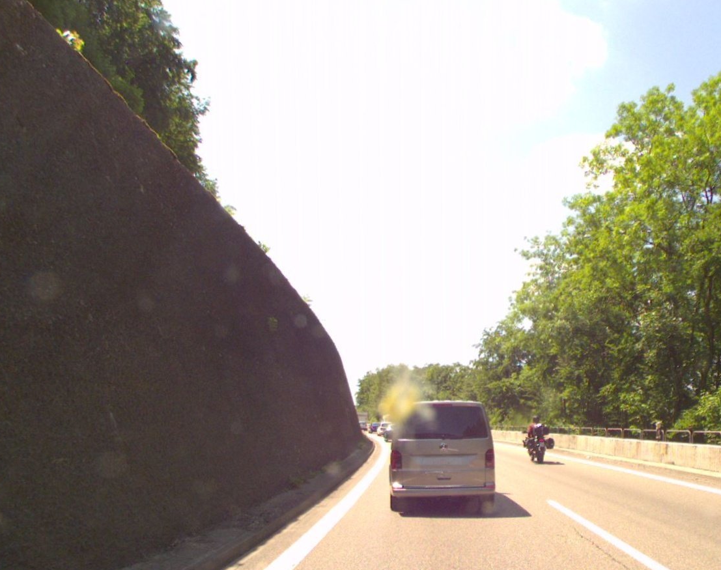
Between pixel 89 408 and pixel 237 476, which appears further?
pixel 237 476

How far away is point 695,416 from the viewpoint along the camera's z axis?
82.0 ft

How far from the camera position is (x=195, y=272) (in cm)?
1211

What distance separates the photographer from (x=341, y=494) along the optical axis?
524 inches

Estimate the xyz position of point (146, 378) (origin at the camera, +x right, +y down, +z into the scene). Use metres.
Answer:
(-2.70, 1.21, 8.40)

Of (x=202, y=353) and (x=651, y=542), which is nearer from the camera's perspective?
(x=651, y=542)

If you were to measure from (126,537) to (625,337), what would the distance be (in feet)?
114

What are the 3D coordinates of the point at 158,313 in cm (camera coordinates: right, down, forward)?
(-284, 46, 958)

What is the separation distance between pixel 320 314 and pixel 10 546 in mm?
28080

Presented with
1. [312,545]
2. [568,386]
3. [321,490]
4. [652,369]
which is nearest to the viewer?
[312,545]

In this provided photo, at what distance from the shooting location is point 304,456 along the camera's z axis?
16016 mm

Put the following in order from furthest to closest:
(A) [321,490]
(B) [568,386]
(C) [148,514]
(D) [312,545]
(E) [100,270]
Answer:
(B) [568,386]
(A) [321,490]
(E) [100,270]
(D) [312,545]
(C) [148,514]

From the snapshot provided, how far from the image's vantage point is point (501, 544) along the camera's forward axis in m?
7.35

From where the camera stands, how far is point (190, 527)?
7.89 m

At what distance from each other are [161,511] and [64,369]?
1.97 metres

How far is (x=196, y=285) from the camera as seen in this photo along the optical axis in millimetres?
11871

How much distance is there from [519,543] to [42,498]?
523 centimetres

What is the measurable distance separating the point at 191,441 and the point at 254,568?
2.82 metres

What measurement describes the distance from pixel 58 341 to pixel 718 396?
26.0 metres

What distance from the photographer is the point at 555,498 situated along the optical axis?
462 inches

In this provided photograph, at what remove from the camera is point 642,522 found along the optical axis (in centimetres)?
874

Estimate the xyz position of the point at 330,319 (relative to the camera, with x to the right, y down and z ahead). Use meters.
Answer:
(-1.45, 1.93, 34.46)
